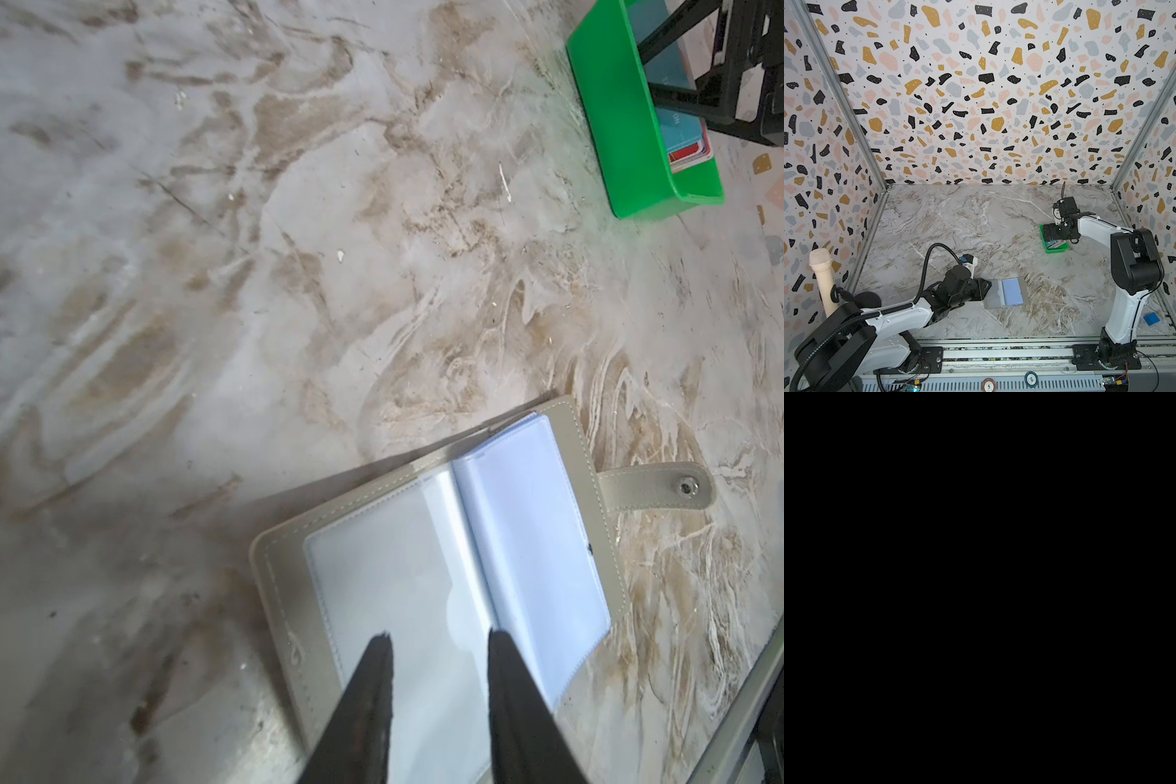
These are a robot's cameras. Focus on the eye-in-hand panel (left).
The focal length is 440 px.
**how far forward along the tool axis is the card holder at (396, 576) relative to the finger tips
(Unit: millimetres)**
39

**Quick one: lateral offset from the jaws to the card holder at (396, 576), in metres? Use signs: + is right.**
-0.012

